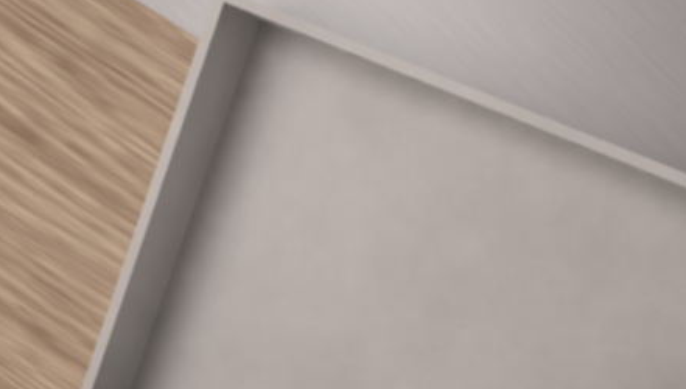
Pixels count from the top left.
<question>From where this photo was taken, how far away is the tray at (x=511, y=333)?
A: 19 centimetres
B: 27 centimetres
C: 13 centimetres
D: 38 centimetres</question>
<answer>B</answer>
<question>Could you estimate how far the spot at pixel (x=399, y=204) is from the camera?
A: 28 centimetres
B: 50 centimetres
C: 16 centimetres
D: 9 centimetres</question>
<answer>A</answer>
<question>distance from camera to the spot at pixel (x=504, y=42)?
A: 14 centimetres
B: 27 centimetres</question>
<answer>B</answer>
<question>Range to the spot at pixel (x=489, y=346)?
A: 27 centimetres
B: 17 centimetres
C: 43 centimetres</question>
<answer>A</answer>
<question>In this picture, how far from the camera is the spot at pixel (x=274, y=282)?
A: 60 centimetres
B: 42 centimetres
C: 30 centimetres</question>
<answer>C</answer>
